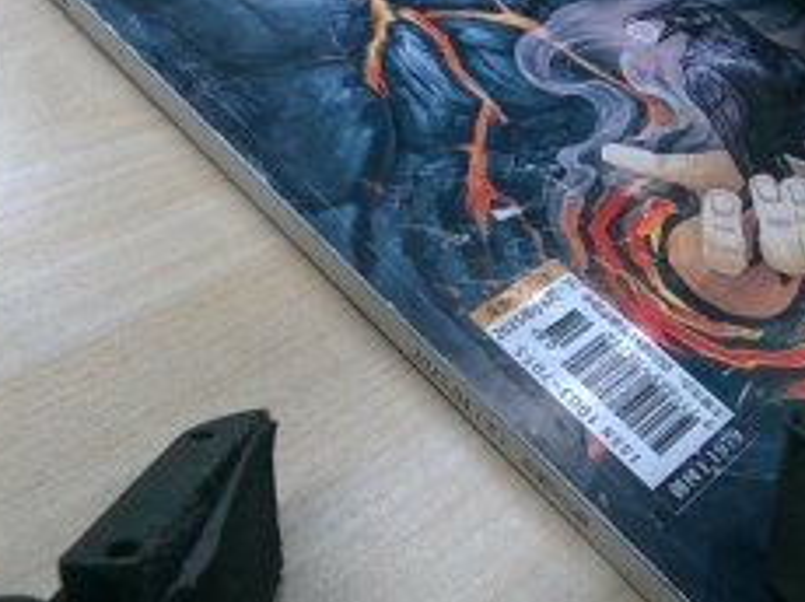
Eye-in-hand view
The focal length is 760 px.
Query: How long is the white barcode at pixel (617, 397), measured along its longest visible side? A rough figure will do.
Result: close to 4 centimeters
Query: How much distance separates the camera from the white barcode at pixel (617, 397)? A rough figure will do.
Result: Looks like 12 centimeters.
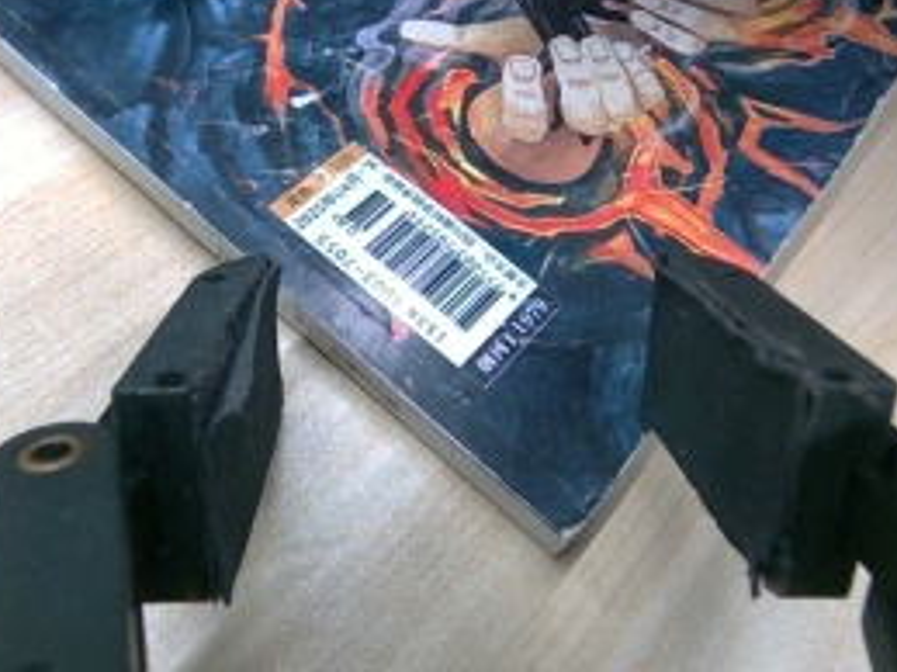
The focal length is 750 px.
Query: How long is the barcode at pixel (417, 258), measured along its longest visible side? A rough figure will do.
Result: close to 4 centimeters
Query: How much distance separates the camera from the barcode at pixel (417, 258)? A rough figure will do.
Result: Looks like 12 centimeters.
